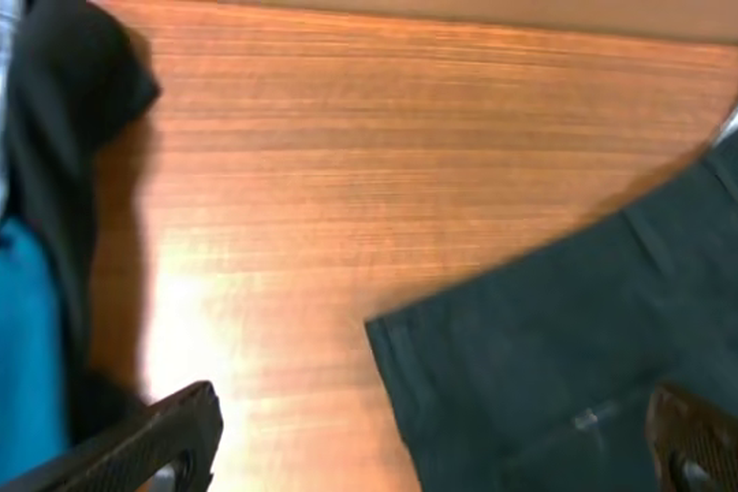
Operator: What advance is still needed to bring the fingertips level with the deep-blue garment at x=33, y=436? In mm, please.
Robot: 57 millimeters
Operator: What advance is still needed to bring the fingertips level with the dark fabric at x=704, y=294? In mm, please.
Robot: 164 millimeters
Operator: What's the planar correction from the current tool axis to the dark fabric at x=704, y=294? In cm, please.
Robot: 16.7 centimeters right, then 7.5 centimeters down
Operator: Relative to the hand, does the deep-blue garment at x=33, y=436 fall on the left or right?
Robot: left
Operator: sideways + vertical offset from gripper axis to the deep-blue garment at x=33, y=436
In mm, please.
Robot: 165 millimeters left, then 77 millimeters down
